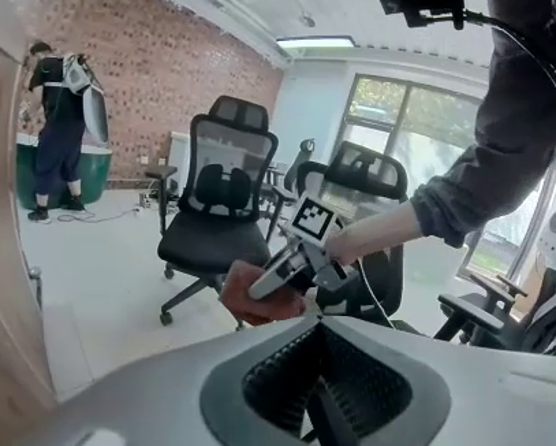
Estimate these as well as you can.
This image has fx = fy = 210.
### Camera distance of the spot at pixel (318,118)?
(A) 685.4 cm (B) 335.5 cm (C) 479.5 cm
B

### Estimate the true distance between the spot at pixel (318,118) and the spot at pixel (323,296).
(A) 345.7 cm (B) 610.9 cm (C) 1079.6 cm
A

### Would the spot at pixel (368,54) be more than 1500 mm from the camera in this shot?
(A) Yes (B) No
A

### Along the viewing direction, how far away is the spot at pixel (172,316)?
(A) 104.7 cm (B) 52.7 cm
A

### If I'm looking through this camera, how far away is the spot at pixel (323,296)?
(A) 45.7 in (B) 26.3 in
B

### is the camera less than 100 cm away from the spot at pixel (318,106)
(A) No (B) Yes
A

